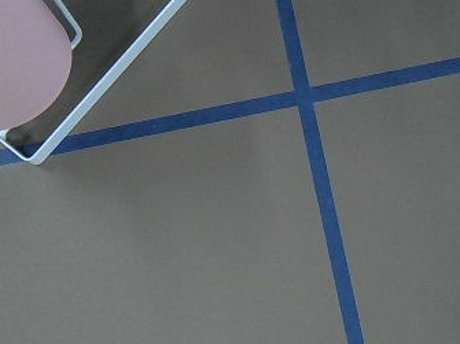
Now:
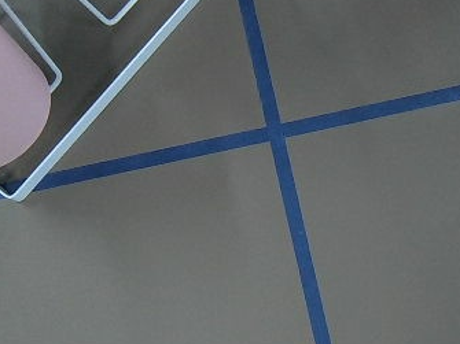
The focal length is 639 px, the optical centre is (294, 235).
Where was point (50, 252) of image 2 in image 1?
[68, 218]
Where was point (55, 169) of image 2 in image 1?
[74, 131]
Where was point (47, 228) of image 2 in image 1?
[66, 193]
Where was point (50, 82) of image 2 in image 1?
[70, 39]
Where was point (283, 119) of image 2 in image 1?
[312, 83]
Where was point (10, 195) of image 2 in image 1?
[27, 158]
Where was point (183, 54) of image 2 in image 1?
[208, 13]
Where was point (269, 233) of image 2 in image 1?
[296, 202]
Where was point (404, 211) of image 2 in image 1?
[436, 181]
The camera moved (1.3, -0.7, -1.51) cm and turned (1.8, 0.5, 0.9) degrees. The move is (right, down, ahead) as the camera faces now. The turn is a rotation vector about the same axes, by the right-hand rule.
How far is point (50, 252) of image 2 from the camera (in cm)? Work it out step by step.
Same point in image 1: (68, 218)
Lens distortion: small
With the camera's turn undone = (68, 218) rotated by (-1.8, -0.5, -0.9) degrees = (62, 242)
Shift in x = 62 − 50 = 12 px
Pixels from centre = 62 − 294 = -232 px
Depth = (focal length × move right − pixels from centre × move ahead) ÷ shift = (639 × 1.3 − (-232) × (-1.51)) ÷ 12 = (830.7 − 350.32) ÷ 12 = 480.38 ÷ 12 = 40.0 cm
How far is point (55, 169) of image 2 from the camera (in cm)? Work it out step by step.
Same point in image 1: (74, 131)
Lens distortion: small
With the camera's turn undone = (74, 131) rotated by (-1.8, -0.5, -0.9) degrees = (67, 155)
Shift in y = 155 − 169 = -14 px
Pixels from centre = 155 − 235 = -80 px
Depth = (focal length × move down − pixels from centre × move ahead) ÷ shift = (639 × (-0.7) − (-80) × (-1.51)) ÷ (-14) = (-447.3 − 120.8) ÷ (-14) = -568.1 ÷ (-14) = 40.6 cm
